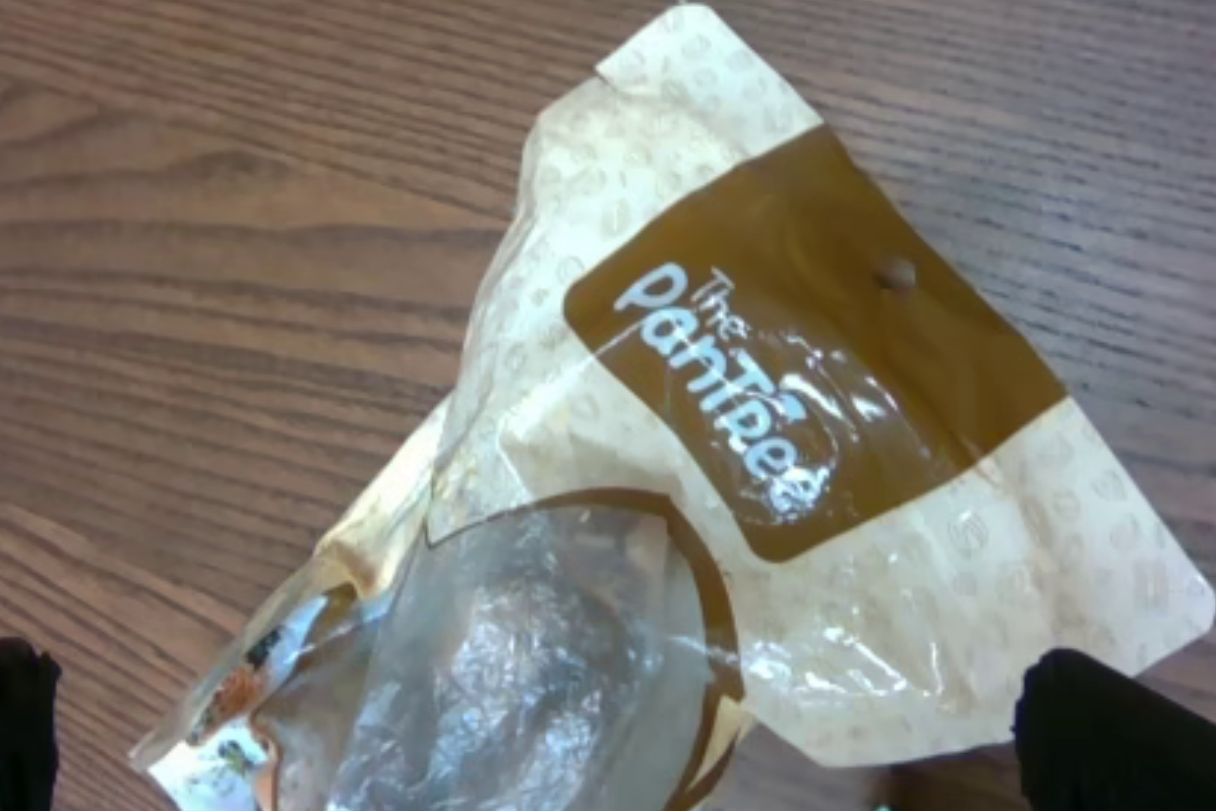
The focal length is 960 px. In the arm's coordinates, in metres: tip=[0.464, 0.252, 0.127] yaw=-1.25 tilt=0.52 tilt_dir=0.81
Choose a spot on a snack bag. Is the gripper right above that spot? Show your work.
Snack bag: at (757, 505)
Spot straight below the gripper: (684, 545)
Error right in the picture ≈ 0.013 m
Error up in the picture ≈ 0.007 m
Picture right, in the arm's axes = (cos(yaw), sin(yaw)) = (cos(-1.25), sin(-1.25)) = (0.315, -0.949)
Picture up, in the arm's axes = (-sin(yaw), cos(yaw)) = (0.949, 0.315)
Move = error right * picture right + error up * picture up = 0.013 * (0.315, -0.949) + 0.007 * (0.949, 0.315) = (0.011, -0.010) m
Target = tip + move = (0.464, 0.252) + (0.011, -0.010) = (0.475, 0.242) m
Distance to move = sqrt(0.011^2 + (-0.010)^2) = 0.015 m
Lined up (within 0.02 m)? 0.015 < 0.02, so yes
